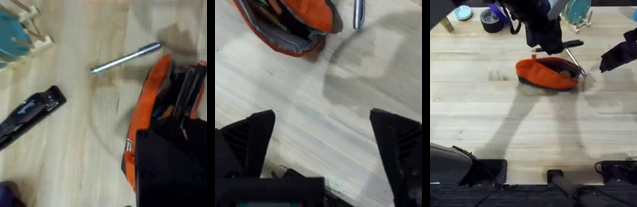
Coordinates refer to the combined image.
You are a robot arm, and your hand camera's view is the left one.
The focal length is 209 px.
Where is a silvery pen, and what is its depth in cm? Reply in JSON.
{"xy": [125, 59], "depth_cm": 39.8}
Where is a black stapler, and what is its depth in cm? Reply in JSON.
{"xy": [23, 117], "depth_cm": 36.8}
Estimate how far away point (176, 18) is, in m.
0.391
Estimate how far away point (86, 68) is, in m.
0.412
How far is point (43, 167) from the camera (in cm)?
42.4
